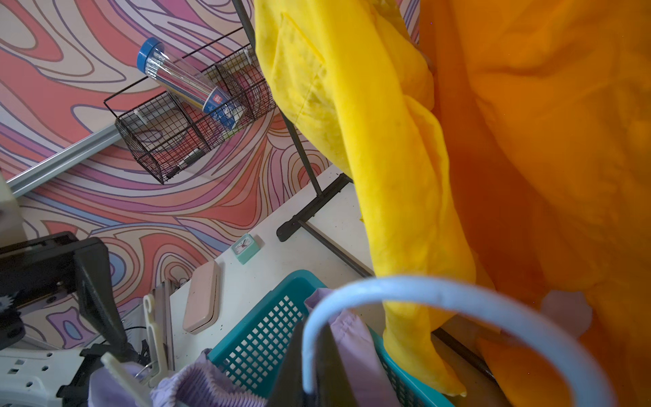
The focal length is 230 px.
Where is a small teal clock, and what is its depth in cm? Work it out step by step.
Pixel: (245, 248)
Endpoints: (236, 256), (254, 240)
Size in pixels = sqrt((254 - 236)**2 + (256 - 240)**2) = 24 px
Physical size ~ 6.1 cm
Depth = focal length * physical size / size in pixels = 230 * 6.1 / 24 = 58.5 cm
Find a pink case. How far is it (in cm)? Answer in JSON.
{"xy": [202, 307], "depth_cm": 50.8}
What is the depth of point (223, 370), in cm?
34.4
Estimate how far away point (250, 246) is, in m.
0.601
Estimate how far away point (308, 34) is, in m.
0.075
